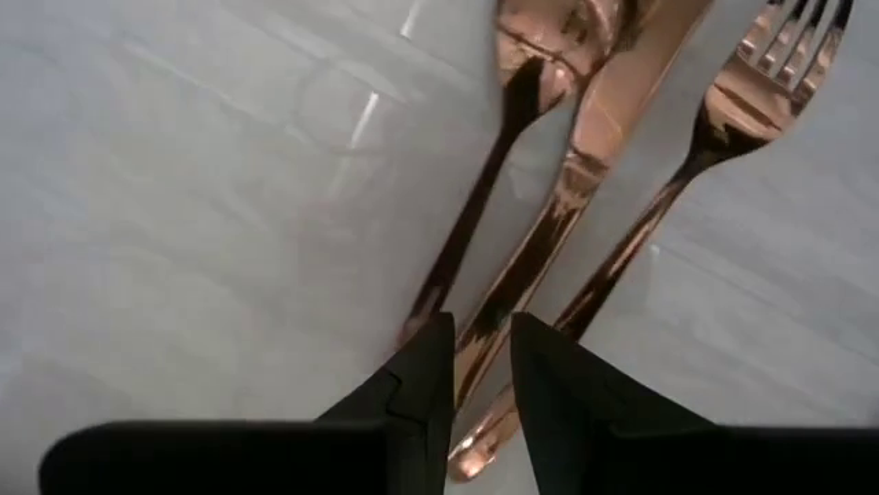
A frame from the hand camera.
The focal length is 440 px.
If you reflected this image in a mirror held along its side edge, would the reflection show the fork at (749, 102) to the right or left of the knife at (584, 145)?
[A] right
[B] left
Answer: B
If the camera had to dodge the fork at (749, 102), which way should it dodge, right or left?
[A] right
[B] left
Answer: B
